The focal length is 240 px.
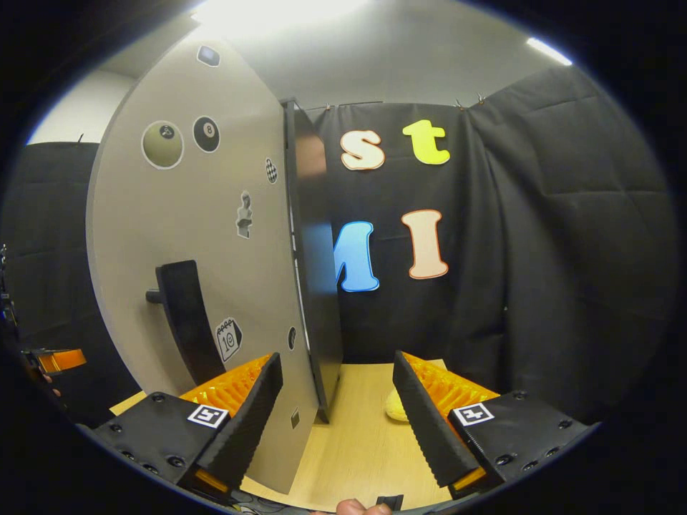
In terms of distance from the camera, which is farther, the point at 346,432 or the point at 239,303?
the point at 346,432

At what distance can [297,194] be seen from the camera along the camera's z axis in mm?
407

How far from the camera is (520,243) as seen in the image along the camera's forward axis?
2.096 ft

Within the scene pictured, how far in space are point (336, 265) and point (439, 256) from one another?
425 millimetres

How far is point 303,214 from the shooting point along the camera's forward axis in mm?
435

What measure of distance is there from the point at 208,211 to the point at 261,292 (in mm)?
152

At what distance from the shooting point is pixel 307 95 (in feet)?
3.18

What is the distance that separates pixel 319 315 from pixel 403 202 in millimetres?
654

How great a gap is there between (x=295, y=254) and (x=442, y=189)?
0.76m

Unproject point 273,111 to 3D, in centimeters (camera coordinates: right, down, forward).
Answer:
(-13.1, -31.7, 33.7)

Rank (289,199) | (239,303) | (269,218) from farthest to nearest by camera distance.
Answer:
(289,199), (269,218), (239,303)

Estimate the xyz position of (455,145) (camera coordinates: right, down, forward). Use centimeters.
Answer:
(52.7, -59.7, 85.7)

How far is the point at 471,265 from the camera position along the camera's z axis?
32.97 inches

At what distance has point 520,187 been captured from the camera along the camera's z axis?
24.37 inches

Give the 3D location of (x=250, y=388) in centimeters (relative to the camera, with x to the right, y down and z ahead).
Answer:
(-4.6, 7.4, 9.0)

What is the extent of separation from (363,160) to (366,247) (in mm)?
436

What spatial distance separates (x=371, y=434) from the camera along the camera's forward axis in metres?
0.45

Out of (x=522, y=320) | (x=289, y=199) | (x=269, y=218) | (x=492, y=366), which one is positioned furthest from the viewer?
(x=492, y=366)

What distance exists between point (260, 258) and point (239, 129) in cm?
21.0

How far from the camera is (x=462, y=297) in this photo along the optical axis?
33.85 inches

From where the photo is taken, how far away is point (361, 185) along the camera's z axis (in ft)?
3.02

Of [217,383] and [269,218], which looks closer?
[217,383]

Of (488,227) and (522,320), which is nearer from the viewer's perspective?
(522,320)
